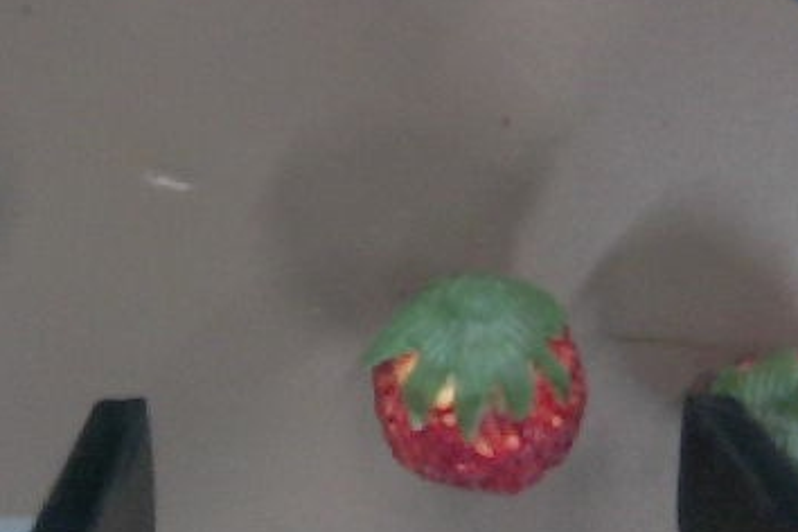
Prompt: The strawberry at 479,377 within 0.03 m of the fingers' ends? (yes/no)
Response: Yes.

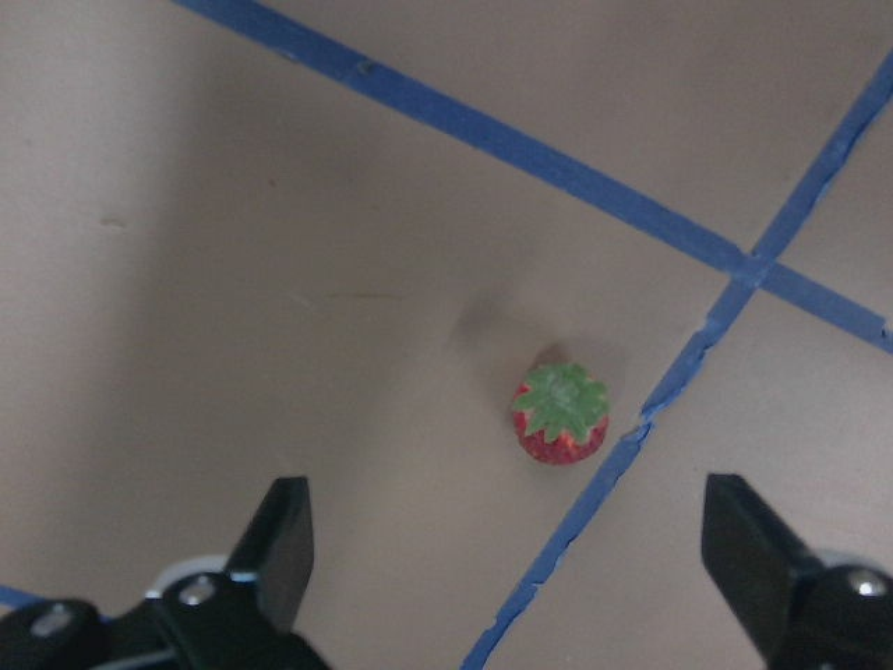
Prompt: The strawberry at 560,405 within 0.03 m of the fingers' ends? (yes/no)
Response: No.

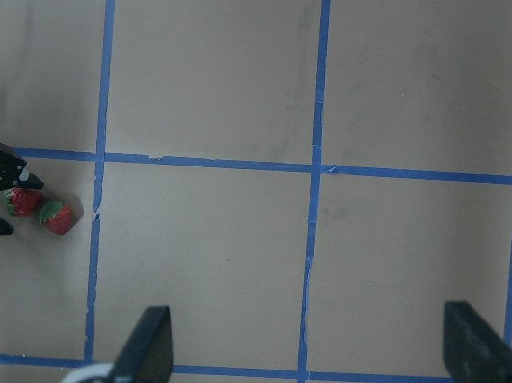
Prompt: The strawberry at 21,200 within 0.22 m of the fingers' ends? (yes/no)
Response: No.

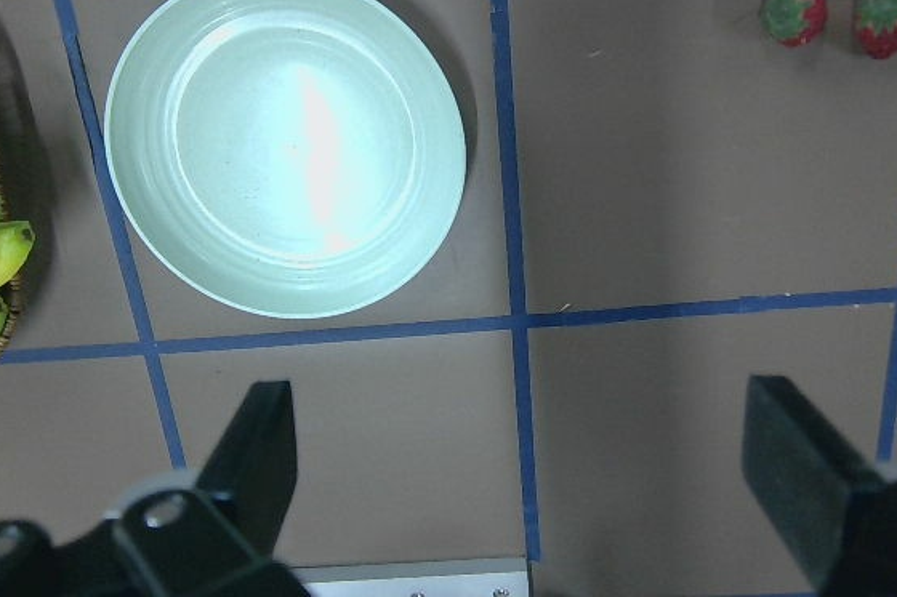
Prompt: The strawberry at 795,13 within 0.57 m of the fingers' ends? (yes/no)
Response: Yes.

